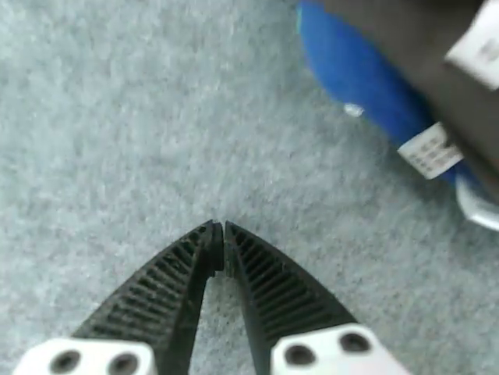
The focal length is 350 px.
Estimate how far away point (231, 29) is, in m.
0.125
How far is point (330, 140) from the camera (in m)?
0.128
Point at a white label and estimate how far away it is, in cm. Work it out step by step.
Pixel: (429, 151)
Opposite edges: (413, 165), (447, 141)
Size in the image = sqrt((447 - 413)**2 + (165 - 141)**2) = 42 px
Real size ~ 1.2 cm
Distance from the camera = focal length * real size / size in the image = 350 * 1.2 / 42 = 10.0 cm
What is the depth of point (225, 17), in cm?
12.4
